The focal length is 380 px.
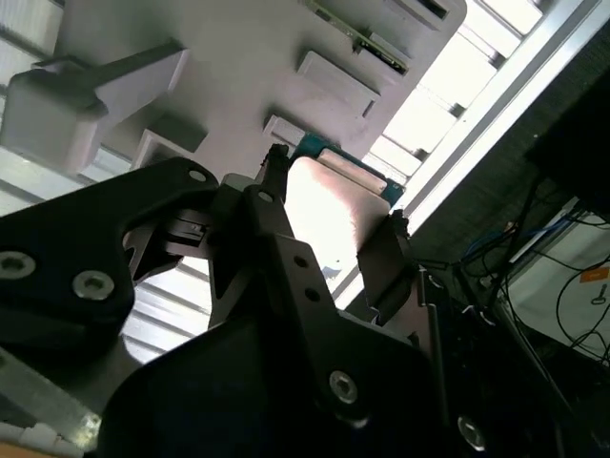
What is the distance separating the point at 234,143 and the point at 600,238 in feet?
4.27

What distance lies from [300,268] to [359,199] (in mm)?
69

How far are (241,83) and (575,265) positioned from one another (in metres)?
1.34

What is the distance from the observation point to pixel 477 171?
1184 mm

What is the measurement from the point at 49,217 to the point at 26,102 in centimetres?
8.2

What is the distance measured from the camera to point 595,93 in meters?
1.05

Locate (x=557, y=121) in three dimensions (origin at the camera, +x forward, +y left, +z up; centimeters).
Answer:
(110.1, -74.7, 31.1)

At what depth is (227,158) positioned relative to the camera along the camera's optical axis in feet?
0.94

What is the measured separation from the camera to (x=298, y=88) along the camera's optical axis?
0.26 meters

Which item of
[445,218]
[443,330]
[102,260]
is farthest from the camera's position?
[445,218]

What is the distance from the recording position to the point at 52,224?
0.07m

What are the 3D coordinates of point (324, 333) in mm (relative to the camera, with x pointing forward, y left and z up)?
(71, -4, -20)

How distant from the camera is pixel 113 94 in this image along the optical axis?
0.17m

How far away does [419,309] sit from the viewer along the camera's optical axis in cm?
10.3

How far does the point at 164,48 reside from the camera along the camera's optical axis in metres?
0.23

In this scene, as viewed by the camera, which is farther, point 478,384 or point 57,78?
point 57,78

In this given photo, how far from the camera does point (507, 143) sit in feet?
3.73

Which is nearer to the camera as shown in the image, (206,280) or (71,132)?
(71,132)

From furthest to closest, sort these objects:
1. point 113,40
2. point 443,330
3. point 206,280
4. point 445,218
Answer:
point 445,218
point 206,280
point 113,40
point 443,330

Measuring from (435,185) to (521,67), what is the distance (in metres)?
0.10

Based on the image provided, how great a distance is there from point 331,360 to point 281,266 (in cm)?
2.4

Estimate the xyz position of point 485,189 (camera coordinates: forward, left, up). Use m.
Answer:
(1.217, -0.589, 0.122)
